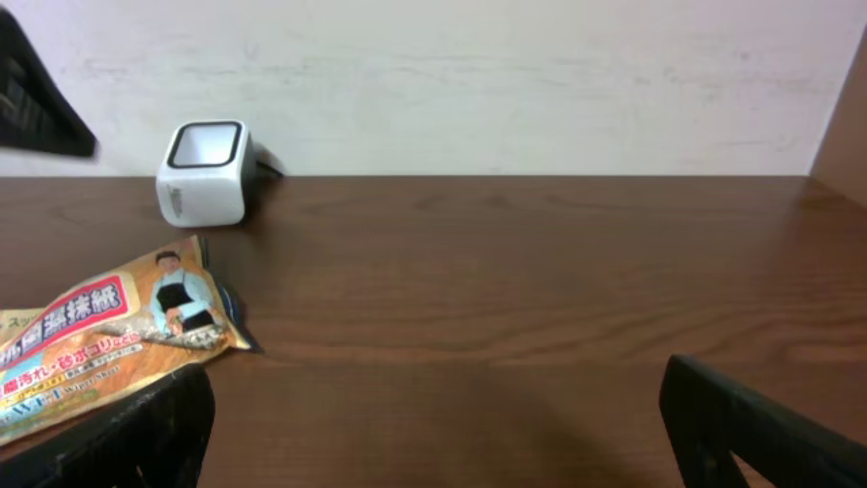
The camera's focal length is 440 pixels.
Measured at the fingertips, my distance to the packet at [145, 319] is 28 cm.
